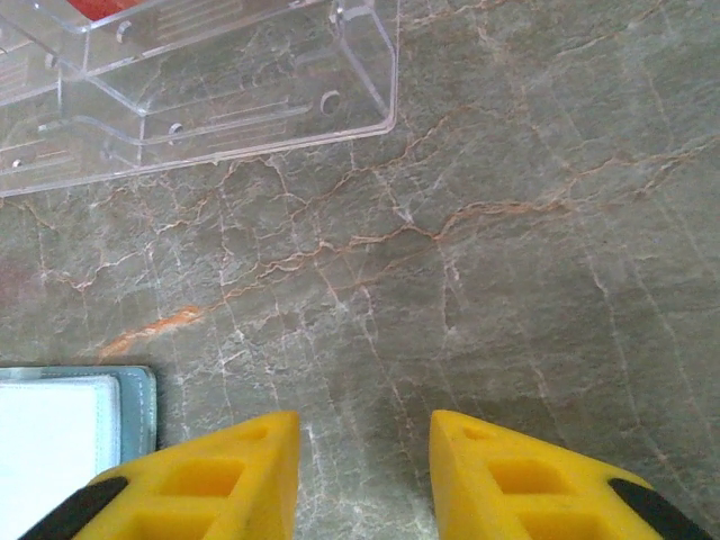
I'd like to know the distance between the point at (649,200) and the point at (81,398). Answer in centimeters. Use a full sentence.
The estimated distance from the point at (81,398) to the point at (649,200) is 17.6 centimeters.

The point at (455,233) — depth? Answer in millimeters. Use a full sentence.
The range from the camera to the point at (455,233) is 109 millimeters.

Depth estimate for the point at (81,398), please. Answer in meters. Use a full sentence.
The z-distance from the camera to the point at (81,398) is 0.148 meters.

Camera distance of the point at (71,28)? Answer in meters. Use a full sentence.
From where the picture was taken, the point at (71,28) is about 0.139 meters away.

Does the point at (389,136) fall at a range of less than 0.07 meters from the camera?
Nope.

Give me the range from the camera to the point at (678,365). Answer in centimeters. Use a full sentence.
The range from the camera to the point at (678,365) is 8.6 centimeters.

